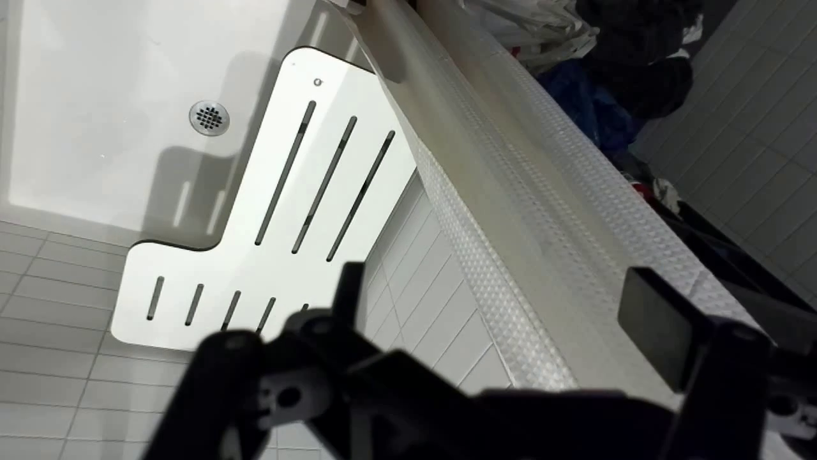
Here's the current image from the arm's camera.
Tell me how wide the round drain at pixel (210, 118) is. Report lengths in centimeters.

Edge to edge, the round drain at pixel (210, 118) spans 11.4 cm.

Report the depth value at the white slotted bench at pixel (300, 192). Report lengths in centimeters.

Along the camera's viewing axis, the white slotted bench at pixel (300, 192) is 104.9 cm out.

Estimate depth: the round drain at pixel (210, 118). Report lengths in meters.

The round drain at pixel (210, 118) appears at a camera distance of 1.399 m.

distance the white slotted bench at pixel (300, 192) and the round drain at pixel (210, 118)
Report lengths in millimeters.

In the real scene, the white slotted bench at pixel (300, 192) and the round drain at pixel (210, 118) are separated by 554 mm, point to point.

